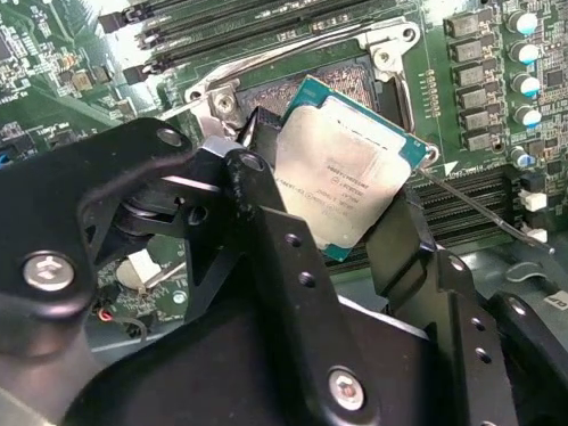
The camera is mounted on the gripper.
How far is it from pixel (446, 354) over to the cpu @ (342, 180) in inches? Digits only.
=> 3
How long would a straight line from pixel (64, 48) to pixel (483, 96) be in inches? Digits only.
=> 7
Distance of pixel (231, 115) relative to pixel (253, 259) in inches? Digits only.
=> 5
Order pixel (239, 60) and the cpu @ (342, 180) by distance to the camera: which is closest?
=> cpu @ (342, 180)
